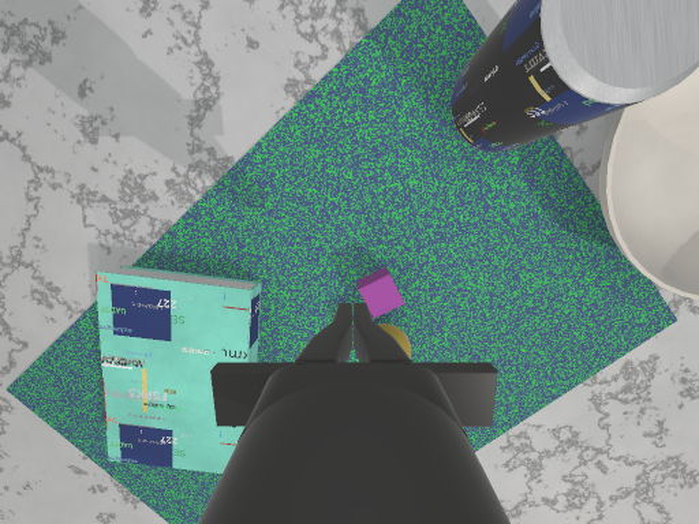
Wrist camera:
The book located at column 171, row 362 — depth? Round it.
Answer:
around 23 centimetres
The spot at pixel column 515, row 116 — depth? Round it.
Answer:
around 15 centimetres
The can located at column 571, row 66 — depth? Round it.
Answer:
around 11 centimetres
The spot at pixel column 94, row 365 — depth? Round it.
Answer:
around 26 centimetres
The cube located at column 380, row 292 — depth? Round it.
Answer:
around 21 centimetres
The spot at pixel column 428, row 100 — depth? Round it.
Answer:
around 21 centimetres
